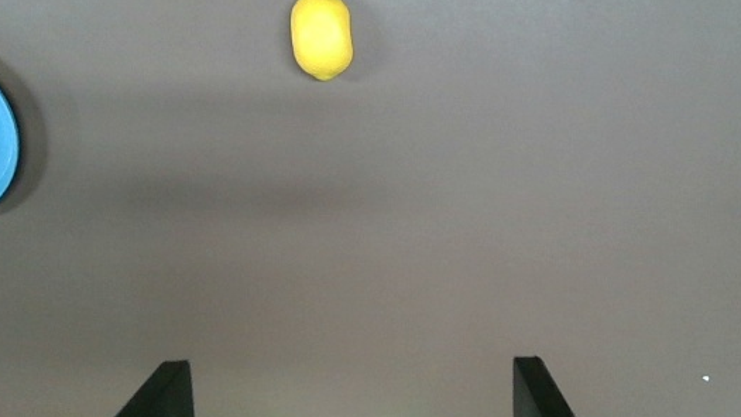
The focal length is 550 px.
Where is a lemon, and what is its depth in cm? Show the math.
Pixel: (319, 21)
Endpoints: (291, 34), (349, 29)
Apparent size = √((349 − 291)² + (34 − 29)²) = 58 px
Physical size ≈ 5.5 cm
Depth = focal length × physical size / apparent size = 550 × 5.5 / 58 = 52.2 cm
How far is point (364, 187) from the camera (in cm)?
60.7
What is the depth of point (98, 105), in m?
0.578
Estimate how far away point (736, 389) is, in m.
0.684
